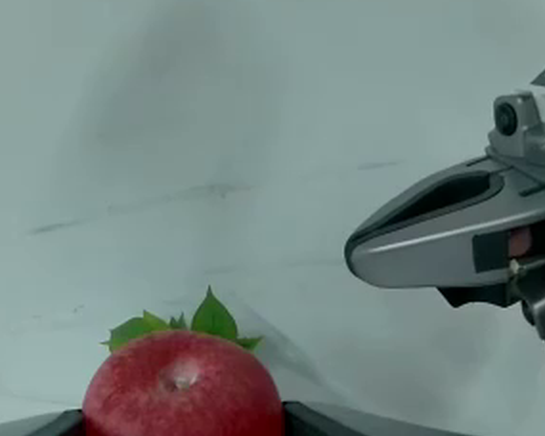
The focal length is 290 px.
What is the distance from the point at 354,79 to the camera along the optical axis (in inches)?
15.10

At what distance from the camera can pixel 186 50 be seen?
368 mm

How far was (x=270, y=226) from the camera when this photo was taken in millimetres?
375

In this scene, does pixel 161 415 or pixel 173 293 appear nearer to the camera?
pixel 161 415

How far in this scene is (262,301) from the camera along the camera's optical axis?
1.234 ft

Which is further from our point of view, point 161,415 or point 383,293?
point 383,293

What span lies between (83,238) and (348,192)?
37.4 cm

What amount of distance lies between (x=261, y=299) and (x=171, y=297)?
125 millimetres

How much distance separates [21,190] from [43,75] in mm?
195

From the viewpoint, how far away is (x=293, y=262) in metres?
0.38

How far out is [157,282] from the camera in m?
0.37

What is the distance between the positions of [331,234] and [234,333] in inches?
6.88

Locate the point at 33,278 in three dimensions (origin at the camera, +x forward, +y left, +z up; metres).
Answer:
(0.356, 0.386, -0.089)

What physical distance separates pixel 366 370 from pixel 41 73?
0.67 m

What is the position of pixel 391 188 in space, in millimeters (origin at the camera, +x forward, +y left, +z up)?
(382, -150, 39)

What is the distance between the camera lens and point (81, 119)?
36.0 centimetres

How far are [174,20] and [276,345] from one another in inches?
18.76

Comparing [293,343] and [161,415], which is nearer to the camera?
[161,415]

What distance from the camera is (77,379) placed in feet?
1.18

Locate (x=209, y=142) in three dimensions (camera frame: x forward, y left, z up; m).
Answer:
(0.371, 0.078, 0.099)

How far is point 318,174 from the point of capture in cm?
37.7
